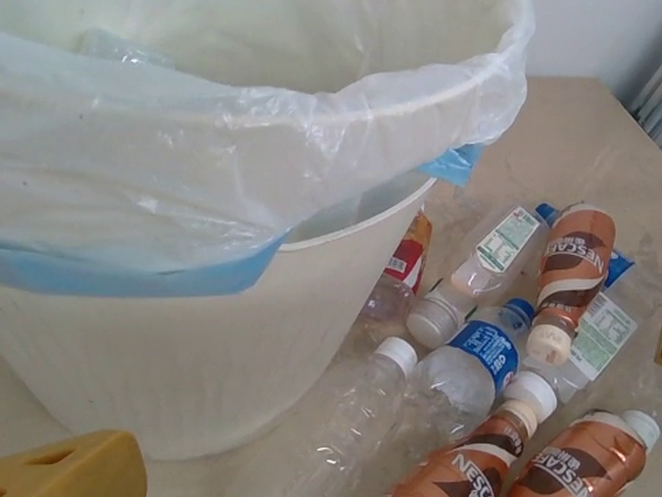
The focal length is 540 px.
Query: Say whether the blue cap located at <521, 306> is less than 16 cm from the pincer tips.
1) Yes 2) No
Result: 2)
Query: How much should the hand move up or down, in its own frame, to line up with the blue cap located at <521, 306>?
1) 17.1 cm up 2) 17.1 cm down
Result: 2)
